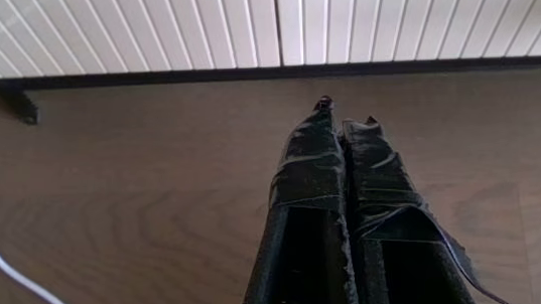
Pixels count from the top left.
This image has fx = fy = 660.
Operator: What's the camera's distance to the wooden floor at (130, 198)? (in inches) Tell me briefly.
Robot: About 28.8 inches from the camera.
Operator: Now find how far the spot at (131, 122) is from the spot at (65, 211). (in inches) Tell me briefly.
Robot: Around 5.0 inches.
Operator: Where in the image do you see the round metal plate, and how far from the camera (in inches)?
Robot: I can't spot any round metal plate.
